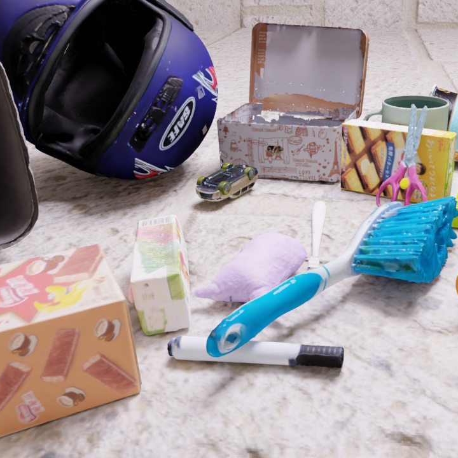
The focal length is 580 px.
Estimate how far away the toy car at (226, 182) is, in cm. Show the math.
Edge pixels: (200, 197), (255, 168)
Actual span across the view ≈ 7.8 cm
Span in pixels = √((255 − 200)² + (197 − 168)²) = 62 px
Distance = focal length × actual span ÷ span in pixels = 580 × 7.8 ÷ 62 = 73.0 cm
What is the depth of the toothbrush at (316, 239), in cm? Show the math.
Edge pixels: (319, 201), (314, 268)
Actual span across the view ≈ 7.2 cm
Span in pixels = √((319 − 314)² + (268 − 201)²) = 67 px
Distance = focal length × actual span ÷ span in pixels = 580 × 7.2 ÷ 67 = 62.3 cm
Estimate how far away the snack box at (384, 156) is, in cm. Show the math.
Edge pixels: (340, 153), (454, 167)
Actual span across the view ≈ 14.1 cm
Span in pixels = √((454 − 340)² + (167 − 153)²) = 115 px
Distance = focal length × actual span ÷ span in pixels = 580 × 14.1 ÷ 115 = 71.1 cm
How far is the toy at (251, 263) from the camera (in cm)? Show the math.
Edge pixels: (213, 300), (294, 239)
Actual span across the view ≈ 9.2 cm
Span in pixels = √((294 − 213)² + (300 − 239)²) = 101 px
Distance = focal length × actual span ÷ span in pixels = 580 × 9.2 ÷ 101 = 52.8 cm
